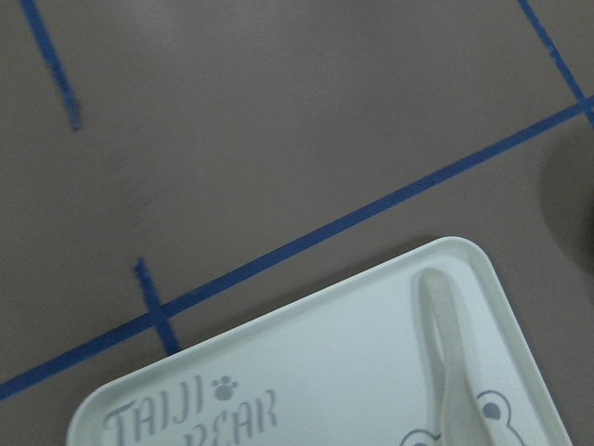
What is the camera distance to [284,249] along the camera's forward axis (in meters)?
0.285

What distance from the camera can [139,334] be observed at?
264 millimetres

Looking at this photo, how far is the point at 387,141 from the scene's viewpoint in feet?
1.016

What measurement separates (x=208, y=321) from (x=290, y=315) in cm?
5.1

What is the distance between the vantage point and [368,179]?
0.991 ft

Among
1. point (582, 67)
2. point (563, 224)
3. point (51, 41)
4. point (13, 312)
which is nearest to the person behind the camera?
point (13, 312)

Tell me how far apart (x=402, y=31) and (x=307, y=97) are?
9.4 cm

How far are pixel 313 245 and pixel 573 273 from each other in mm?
191

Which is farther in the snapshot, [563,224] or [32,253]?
[563,224]

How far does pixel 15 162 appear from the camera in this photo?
0.272 m

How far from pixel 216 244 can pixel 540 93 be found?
273 mm

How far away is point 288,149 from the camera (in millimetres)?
298

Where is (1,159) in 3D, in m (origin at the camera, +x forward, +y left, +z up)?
(0.272, 0.187, 0.042)

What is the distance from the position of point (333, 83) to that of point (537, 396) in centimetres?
25.6

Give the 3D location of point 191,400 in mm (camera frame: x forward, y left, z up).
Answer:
(257, 63, -105)

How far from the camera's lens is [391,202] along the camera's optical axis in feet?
0.989

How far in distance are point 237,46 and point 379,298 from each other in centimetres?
20.1

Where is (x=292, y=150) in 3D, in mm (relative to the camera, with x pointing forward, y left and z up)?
(299, 3, 52)

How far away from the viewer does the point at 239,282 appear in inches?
10.91

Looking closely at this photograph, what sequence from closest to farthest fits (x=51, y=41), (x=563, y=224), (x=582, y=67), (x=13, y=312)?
(x=13, y=312) < (x=51, y=41) < (x=563, y=224) < (x=582, y=67)

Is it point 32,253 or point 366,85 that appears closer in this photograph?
point 32,253

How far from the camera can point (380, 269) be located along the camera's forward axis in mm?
288
